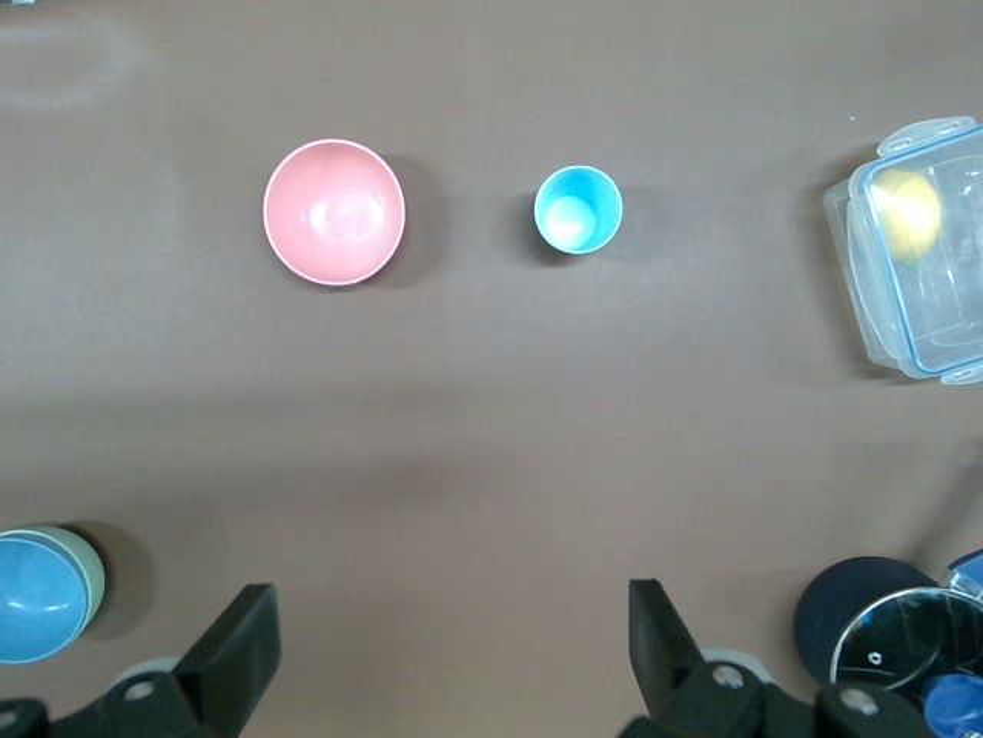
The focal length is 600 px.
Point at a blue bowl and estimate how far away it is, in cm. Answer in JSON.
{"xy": [31, 597], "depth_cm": 62.0}
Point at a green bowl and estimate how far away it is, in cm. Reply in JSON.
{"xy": [94, 571], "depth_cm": 62.3}
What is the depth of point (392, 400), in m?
0.628
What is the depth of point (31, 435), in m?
0.647
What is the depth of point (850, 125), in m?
0.581
